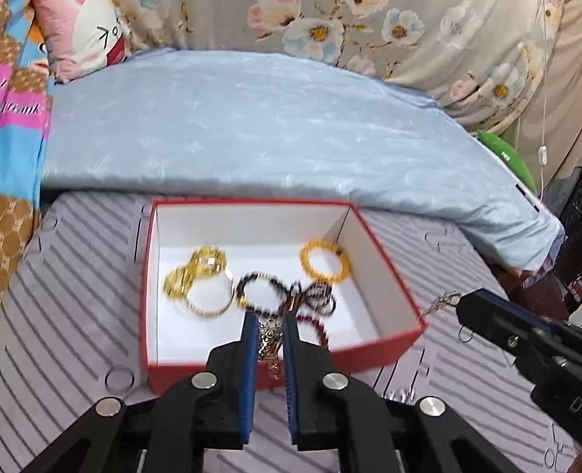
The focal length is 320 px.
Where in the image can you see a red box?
(398, 341)

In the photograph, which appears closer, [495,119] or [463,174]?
[463,174]

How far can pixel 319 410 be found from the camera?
0.070 meters

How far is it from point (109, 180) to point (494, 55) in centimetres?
134.2

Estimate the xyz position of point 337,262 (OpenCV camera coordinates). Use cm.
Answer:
(5.7, 3.1, 38.2)

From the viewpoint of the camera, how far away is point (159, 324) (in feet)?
0.867

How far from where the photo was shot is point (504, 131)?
107.8 cm

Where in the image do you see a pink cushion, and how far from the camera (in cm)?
(81,24), 55.6 cm

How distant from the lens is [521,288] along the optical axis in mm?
832

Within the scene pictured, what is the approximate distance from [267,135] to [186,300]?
0.352 meters

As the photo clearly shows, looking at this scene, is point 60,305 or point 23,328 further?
point 60,305

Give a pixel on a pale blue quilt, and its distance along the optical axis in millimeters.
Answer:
[270, 126], 574 millimeters

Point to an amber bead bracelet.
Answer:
(325, 260)

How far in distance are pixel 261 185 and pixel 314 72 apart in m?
0.753

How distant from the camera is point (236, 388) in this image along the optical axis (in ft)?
0.247

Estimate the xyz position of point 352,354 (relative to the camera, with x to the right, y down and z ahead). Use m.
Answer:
(0.048, 0.090, 0.228)

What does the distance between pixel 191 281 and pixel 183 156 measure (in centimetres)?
20.9

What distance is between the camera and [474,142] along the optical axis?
1015 mm

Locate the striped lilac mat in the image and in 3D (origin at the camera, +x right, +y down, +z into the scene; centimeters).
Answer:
(65, 315), at (-21.3, 7.6, 23.7)

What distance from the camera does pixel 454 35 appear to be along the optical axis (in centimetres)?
91.9

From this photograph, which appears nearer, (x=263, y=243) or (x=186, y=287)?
(x=186, y=287)

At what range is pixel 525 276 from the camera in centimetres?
58.7
